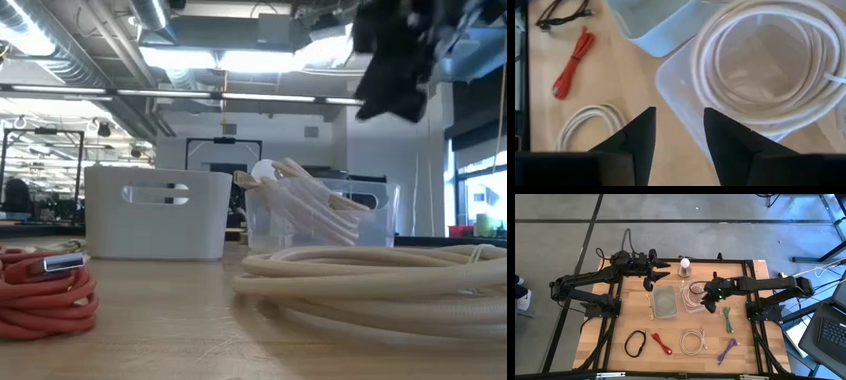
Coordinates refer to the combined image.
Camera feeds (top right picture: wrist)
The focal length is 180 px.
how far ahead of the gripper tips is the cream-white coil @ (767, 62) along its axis 0.154m.
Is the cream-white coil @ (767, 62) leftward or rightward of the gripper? Right.
